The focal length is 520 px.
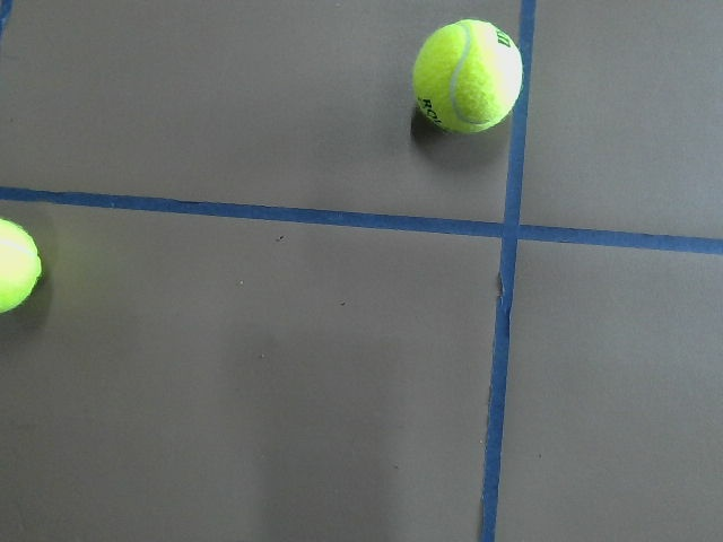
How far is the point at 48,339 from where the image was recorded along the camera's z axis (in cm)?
38.4

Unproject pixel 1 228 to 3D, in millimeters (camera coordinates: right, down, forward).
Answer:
(-241, -27, 347)

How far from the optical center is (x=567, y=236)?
1.156 ft

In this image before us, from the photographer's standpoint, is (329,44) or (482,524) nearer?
(482,524)

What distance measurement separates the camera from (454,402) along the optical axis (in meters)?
0.35

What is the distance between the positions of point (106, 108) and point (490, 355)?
335 mm

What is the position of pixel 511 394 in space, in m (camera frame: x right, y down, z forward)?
(0.098, 0.083, 0.347)

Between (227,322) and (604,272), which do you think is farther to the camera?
(227,322)

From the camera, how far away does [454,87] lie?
30.7 centimetres

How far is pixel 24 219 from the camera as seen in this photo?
1.294 ft

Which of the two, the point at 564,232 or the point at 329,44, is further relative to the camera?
the point at 329,44

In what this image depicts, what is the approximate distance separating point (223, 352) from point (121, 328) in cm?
7.9

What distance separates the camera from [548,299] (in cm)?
34.9

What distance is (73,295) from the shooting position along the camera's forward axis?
15.16 inches

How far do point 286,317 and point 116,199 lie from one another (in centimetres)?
15.6

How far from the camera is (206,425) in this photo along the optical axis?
0.37 meters

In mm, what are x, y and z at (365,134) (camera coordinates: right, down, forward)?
(2, -96, 372)

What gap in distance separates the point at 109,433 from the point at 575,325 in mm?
333

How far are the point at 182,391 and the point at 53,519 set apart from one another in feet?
0.43

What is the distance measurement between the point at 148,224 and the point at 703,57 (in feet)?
1.33

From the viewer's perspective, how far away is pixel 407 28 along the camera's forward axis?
0.38m
